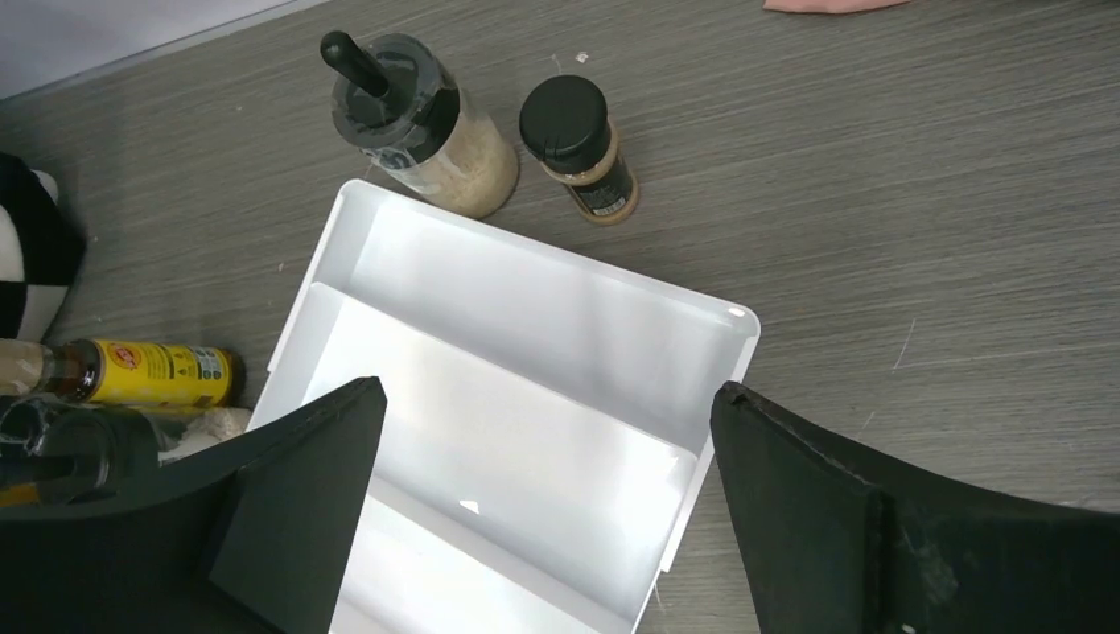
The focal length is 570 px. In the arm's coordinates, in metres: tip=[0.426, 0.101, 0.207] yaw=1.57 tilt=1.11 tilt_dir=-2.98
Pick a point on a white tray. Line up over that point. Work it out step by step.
White tray: at (554, 362)
Where the gripper would land: (646, 422)
Error right in the image ≈ -0.054 m
Error up in the image ≈ 0.036 m
Image right, in the arm's axes = (cos(yaw), sin(yaw)) = (cos(1.57), sin(1.57)) = (0.001, 1.000)
Image up, in the arm's axes = (-sin(yaw), cos(yaw)) = (-1.000, 0.001)
Move = error right · image right + error up · image up = -0.054 · (0.001, 1.000) + 0.036 · (-1.000, 0.001) = (-0.036, -0.054) m
Goal = tip + move = (0.426, 0.101) + (-0.036, -0.054) = (0.390, 0.047) m
Distance to move = √((-0.036)² + (-0.054)²) = 0.065 m
Already lined up (within 0.02 m)? 0.065 ≥ 0.02, so no
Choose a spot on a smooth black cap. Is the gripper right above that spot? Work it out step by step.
Smooth black cap: at (565, 131)
Where the gripper would land: (646, 422)
Error right in the image ≈ -0.015 m
Error up in the image ≈ 0.123 m
Image right, in the arm's axes = (cos(yaw), sin(yaw)) = (cos(1.57), sin(1.57)) = (0.001, 1.000)
Image up, in the arm's axes = (-sin(yaw), cos(yaw)) = (-1.000, 0.001)
Move = error right · image right + error up · image up = -0.015 · (0.001, 1.000) + 0.123 · (-1.000, 0.001) = (-0.123, -0.015) m
Goal = tip + move = (0.426, 0.101) + (-0.123, -0.015) = (0.303, 0.086) m
Distance to move = √((-0.123)² + (-0.015)²) = 0.124 m
Lined up (within 0.02 m)? 0.124 ≥ 0.02, so no
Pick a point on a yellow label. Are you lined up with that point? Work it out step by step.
Yellow label: at (157, 375)
Where the gripper would land: (646, 422)
Error right in the image ≈ -0.292 m
Error up in the image ≈ 0.029 m
Image right, in the arm's axes = (cos(yaw), sin(yaw)) = (cos(1.57), sin(1.57)) = (0.001, 1.000)
Image up, in the arm's axes = (-sin(yaw), cos(yaw)) = (-1.000, 0.001)
Move = error right · image right + error up · image up = -0.292 · (0.001, 1.000) + 0.029 · (-1.000, 0.001) = (-0.029, -0.292) m
Goal = tip + move = (0.426, 0.101) + (-0.029, -0.292) = (0.397, -0.191) m
Distance to move = √((-0.029)² + (-0.292)²) = 0.293 m
Lined up (within 0.02 m)? 0.293 ≥ 0.02, so no
